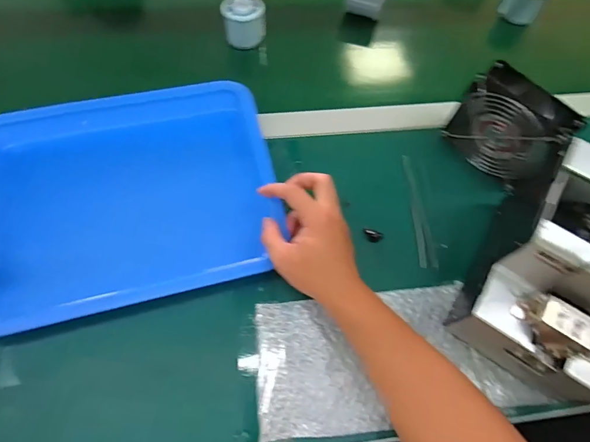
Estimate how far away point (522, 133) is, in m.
0.453
